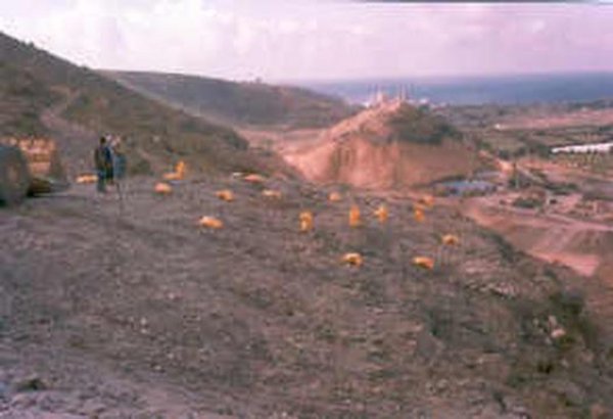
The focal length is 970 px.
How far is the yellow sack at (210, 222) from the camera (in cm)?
1227.3
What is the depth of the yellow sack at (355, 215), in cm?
1393.8
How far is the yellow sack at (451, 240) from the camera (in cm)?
1393.0
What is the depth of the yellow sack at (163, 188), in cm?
1419.5
